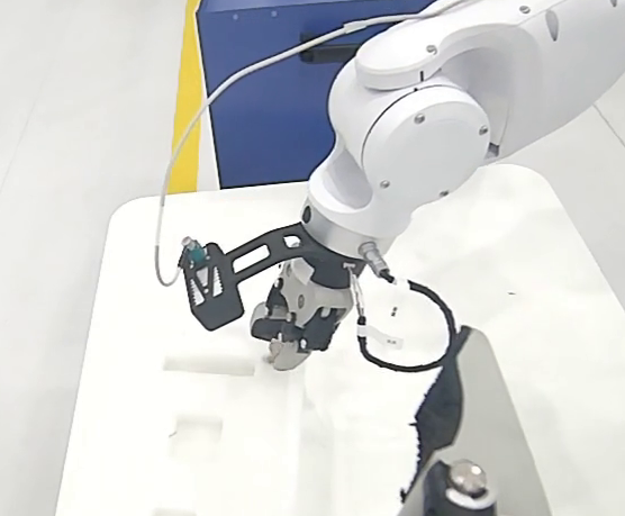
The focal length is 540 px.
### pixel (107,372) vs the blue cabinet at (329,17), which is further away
That would be the blue cabinet at (329,17).

